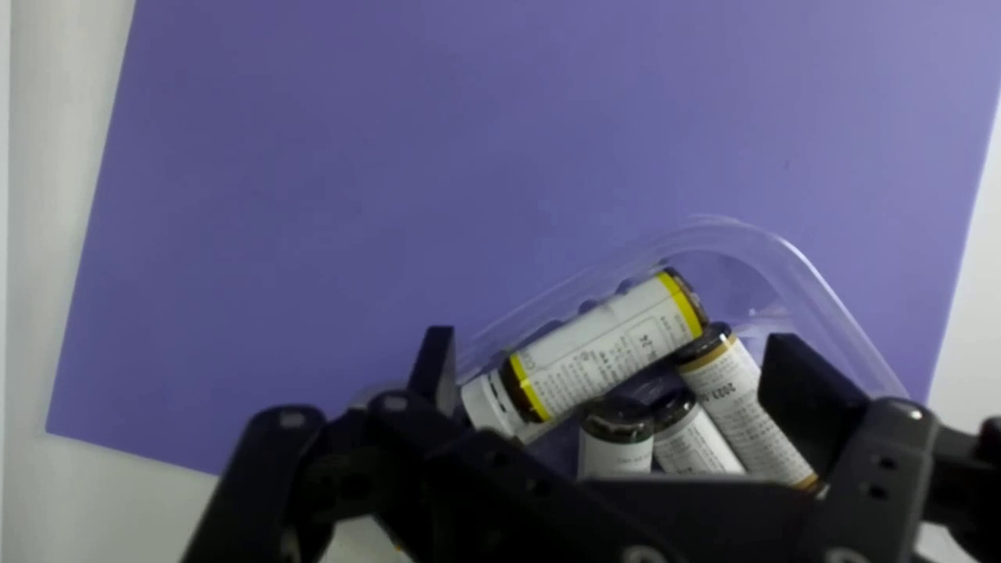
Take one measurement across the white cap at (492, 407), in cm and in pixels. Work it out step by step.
Actual span ≈ 1.5 cm
Edge pixels: (470, 420), (510, 398)
Apparent span = √((510 − 470)² + (420 − 398)²) = 46 px
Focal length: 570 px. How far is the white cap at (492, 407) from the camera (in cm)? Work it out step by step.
Depth = focal length × actual span / apparent span = 570 × 1.5 / 46 = 18.6 cm
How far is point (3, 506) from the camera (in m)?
0.234
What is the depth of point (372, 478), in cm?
11.5
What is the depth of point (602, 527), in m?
0.075
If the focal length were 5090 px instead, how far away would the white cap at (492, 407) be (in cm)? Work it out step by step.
Depth = focal length × actual span / apparent span = 5090 × 1.5 / 46 = 166.0 cm
